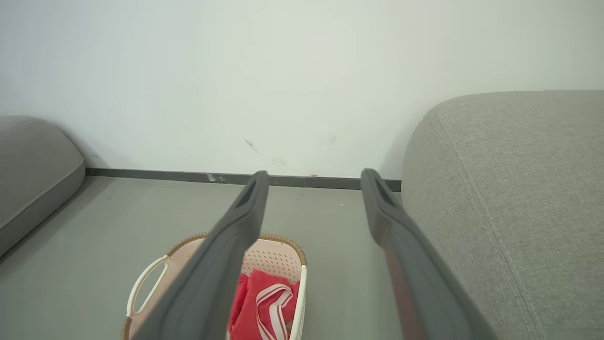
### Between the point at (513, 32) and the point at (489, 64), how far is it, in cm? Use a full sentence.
distance from the point at (489, 64) to the point at (513, 32) is roughly 5.8 centimeters

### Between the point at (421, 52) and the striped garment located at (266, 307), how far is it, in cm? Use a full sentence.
distance from the striped garment located at (266, 307) to the point at (421, 52) is roughly 55.0 centimeters

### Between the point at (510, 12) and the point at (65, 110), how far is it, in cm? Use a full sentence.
distance from the point at (65, 110) to the point at (510, 12) is roughly 123.4 centimeters

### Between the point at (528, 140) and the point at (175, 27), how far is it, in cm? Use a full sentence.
distance from the point at (175, 27) to the point at (528, 140) is roughly 66.6 centimeters

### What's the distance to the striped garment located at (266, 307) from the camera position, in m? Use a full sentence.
The striped garment located at (266, 307) is at a depth of 0.415 meters.

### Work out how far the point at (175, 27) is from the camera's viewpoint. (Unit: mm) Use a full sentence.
Relative to the camera, the point at (175, 27) sits at a depth of 510 millimeters.

